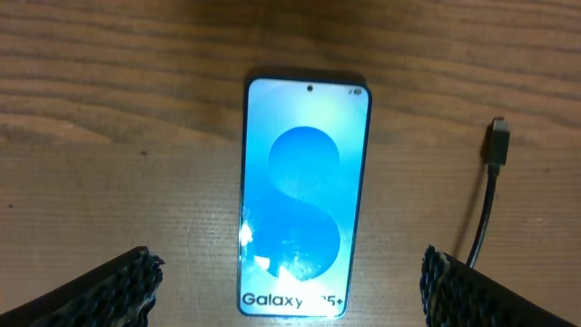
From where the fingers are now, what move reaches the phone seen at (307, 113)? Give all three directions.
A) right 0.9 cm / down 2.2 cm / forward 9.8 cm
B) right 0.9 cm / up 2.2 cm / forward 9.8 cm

B

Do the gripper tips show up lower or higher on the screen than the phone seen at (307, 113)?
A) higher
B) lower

B

